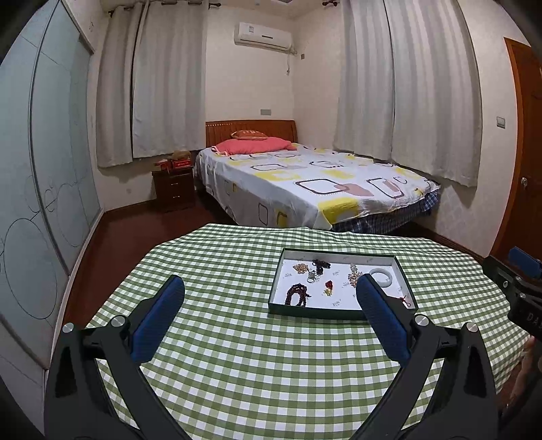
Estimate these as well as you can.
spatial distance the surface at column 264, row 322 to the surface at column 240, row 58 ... 116.9 inches
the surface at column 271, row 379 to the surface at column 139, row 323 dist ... 11.7 inches
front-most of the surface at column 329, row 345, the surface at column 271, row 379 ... the surface at column 271, row 379
